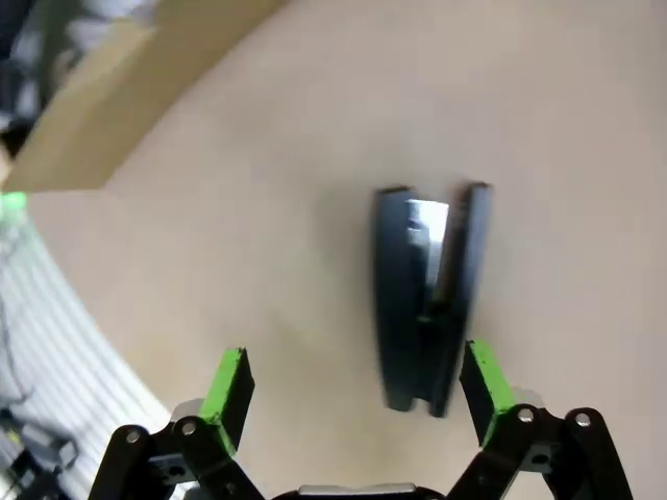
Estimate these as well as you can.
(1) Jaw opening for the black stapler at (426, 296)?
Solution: 4.7cm.
